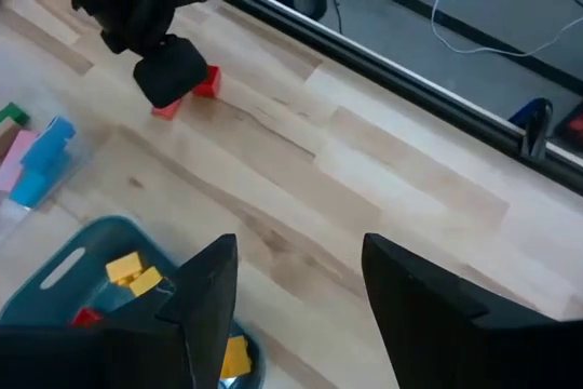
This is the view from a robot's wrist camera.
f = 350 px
Q: Suppose a tracker confused the two and placed the yellow block at (x=236, y=366) at the blue block at (x=44, y=151)'s location. In the image, is its error toward the left or right?
A: left
Q: If the yellow block at (x=236, y=366) were moved slightly rightward in the frame, would it get farther from the blue block at (x=44, y=151) in the image?
A: yes
